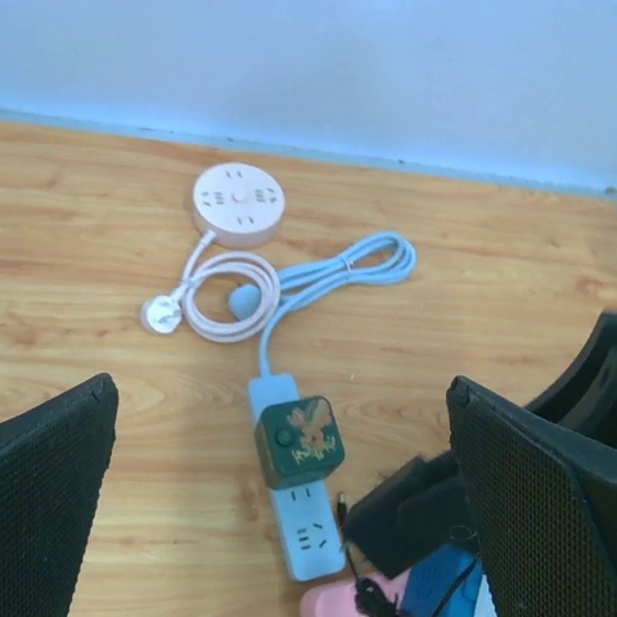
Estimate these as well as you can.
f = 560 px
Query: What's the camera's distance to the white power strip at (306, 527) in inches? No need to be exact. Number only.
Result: 18
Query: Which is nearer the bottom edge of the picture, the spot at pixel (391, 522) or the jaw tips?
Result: the spot at pixel (391, 522)
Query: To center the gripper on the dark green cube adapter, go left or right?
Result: right
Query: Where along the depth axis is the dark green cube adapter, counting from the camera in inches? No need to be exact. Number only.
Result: 17
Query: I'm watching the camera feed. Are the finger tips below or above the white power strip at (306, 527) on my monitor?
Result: above
